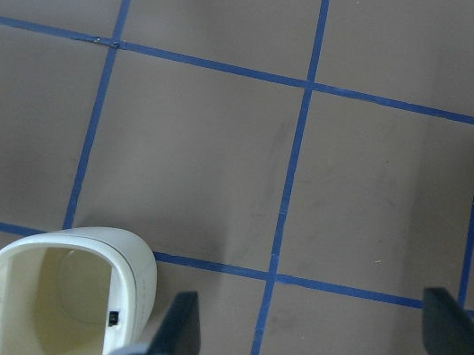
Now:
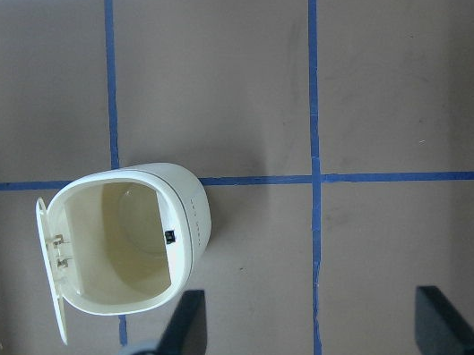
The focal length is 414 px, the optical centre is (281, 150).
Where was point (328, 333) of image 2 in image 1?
out of view
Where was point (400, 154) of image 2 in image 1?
[355, 269]
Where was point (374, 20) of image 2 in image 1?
[357, 138]
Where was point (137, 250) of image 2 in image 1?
[66, 316]
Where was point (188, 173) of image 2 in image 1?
[144, 246]
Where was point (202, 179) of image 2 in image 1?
[156, 253]
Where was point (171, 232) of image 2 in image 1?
[116, 313]
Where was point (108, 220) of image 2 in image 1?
[45, 277]
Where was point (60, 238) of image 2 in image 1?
out of view
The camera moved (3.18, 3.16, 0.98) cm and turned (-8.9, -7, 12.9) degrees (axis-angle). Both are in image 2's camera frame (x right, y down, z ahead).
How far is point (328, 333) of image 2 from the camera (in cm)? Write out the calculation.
Same point in image 1: out of view, so can't triangulate
Depth by eye ≈ 50.9 cm
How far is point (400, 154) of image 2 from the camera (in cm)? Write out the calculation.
Same point in image 1: (355, 269)
Lens distortion: small
Without the rotation = (355, 269) rotated by (8.9, 7, -12.9) degrees = (423, 180)
Parallax in y = 180 - 154 = 26 px
Pixels from centre = 180 - 150 = 30 px
Depth = (focal length × move down - pixels from centre × move ahead) / parallax = (414 × 3.16 - 30 × 0.98) / 26 = (1308.24 - 29.4) / 26 = 1278.84 / 26 = 49.2 cm
